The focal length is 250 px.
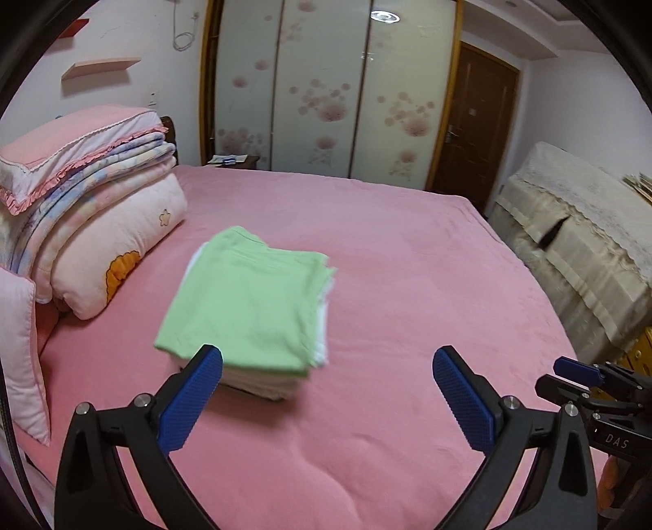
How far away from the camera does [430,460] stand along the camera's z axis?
33.0 cm

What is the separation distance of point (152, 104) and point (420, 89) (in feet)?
6.53

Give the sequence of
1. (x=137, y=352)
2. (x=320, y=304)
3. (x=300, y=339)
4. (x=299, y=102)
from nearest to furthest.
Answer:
1. (x=300, y=339)
2. (x=320, y=304)
3. (x=137, y=352)
4. (x=299, y=102)

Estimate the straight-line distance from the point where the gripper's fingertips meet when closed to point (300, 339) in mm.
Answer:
178

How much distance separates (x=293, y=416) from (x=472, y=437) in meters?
0.40

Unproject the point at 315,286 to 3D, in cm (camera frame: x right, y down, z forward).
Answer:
(-1.5, 1.7, 38.2)

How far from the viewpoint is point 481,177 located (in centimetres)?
237.3

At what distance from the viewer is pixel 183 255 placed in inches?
28.55

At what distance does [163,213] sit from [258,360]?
694 mm

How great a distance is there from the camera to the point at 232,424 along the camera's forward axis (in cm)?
36.9

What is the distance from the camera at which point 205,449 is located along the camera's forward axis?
318mm

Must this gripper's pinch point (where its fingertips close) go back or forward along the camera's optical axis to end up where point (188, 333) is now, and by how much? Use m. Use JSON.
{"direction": "forward", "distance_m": 0.181}

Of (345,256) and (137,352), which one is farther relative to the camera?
(345,256)

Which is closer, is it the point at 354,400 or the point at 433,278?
the point at 354,400

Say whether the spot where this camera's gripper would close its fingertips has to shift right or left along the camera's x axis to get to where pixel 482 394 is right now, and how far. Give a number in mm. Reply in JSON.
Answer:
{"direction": "right", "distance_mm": 58}

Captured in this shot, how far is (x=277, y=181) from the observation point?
1.33 metres

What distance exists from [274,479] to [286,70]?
2306 millimetres

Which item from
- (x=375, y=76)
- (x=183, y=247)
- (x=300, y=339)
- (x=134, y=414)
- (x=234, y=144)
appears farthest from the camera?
(x=234, y=144)

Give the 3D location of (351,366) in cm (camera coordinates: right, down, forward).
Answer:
(5.4, 18.8, 49.6)

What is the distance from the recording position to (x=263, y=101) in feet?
5.49

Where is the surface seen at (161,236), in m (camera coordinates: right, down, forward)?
(-0.572, -0.138, 0.736)

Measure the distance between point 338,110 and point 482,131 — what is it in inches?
67.76

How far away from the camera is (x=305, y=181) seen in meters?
1.34

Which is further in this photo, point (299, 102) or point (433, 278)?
point (299, 102)

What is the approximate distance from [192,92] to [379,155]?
1709 mm

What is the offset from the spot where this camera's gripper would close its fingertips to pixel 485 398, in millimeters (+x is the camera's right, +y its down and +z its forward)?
(57, 9, -63)

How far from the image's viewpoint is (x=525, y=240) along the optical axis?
126.3cm
